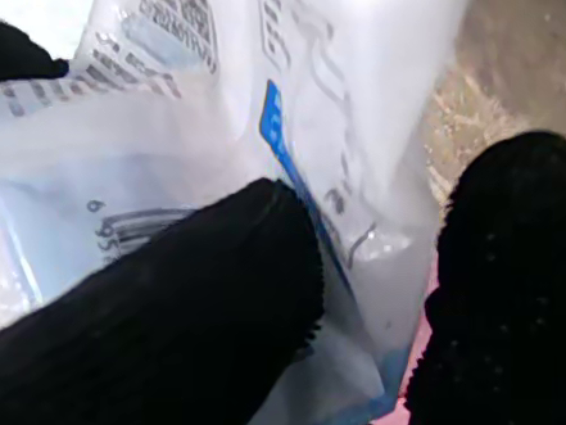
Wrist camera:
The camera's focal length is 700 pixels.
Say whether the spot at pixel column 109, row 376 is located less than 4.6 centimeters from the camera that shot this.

no

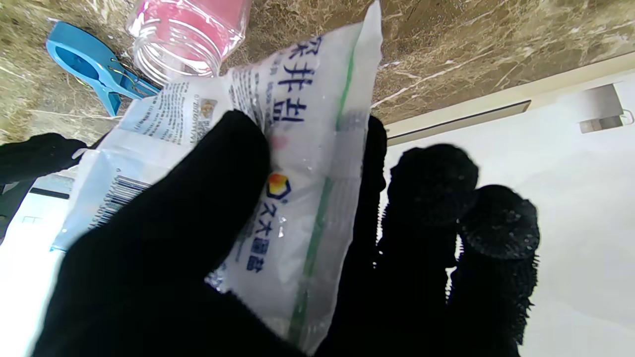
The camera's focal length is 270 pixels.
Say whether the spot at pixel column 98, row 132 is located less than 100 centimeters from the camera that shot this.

yes

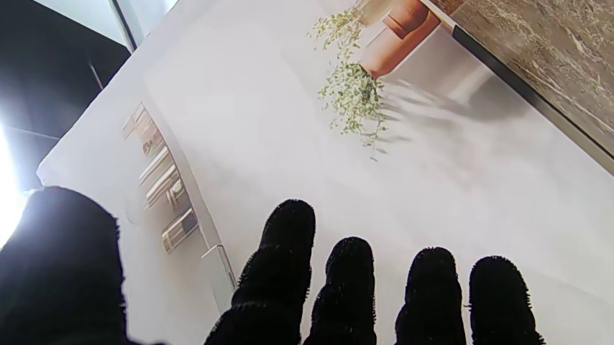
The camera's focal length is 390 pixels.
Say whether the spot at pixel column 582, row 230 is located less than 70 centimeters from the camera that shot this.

yes

